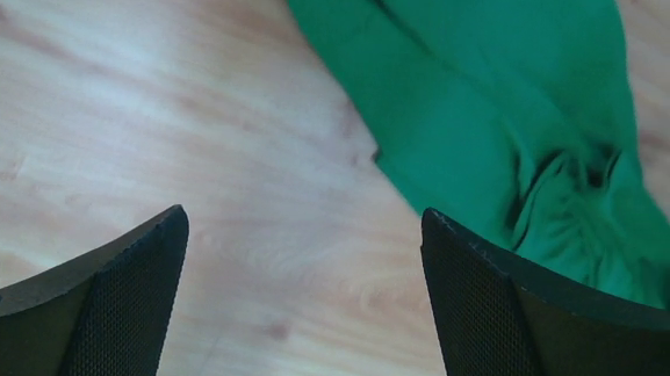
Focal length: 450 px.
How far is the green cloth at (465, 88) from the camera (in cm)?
30.9
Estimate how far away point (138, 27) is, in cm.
25.8
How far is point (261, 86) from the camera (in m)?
0.282
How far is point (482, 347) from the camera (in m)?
0.096
